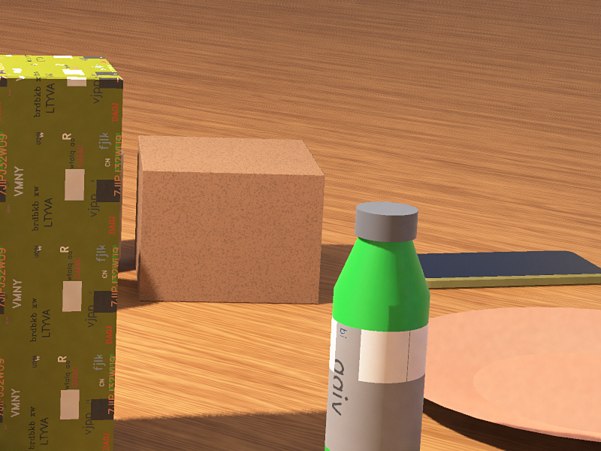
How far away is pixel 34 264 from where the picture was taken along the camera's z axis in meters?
0.85

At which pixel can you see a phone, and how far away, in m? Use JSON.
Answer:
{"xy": [507, 269], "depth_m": 1.286}

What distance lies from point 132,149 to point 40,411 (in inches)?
33.37

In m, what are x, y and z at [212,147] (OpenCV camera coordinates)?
(-0.061, -0.054, 1.252)

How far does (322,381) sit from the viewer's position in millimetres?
1040

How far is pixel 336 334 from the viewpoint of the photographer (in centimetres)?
87.2

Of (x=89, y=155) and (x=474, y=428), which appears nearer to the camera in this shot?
(x=89, y=155)

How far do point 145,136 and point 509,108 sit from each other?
84.7 cm

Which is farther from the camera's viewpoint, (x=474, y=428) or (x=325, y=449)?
(x=474, y=428)

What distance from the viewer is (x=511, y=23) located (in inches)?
114.03

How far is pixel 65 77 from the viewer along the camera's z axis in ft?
2.74

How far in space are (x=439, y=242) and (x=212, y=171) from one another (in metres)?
0.28

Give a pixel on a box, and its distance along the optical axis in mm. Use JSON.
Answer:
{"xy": [228, 220], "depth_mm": 1180}

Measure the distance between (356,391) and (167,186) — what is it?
0.34m

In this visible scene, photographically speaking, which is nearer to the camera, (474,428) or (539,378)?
(474,428)

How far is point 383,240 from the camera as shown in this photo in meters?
0.86

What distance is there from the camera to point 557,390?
3.388 feet

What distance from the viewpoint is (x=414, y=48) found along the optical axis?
2531mm

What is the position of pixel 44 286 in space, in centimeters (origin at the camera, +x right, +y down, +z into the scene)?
(-12.1, 2.9, 85.5)
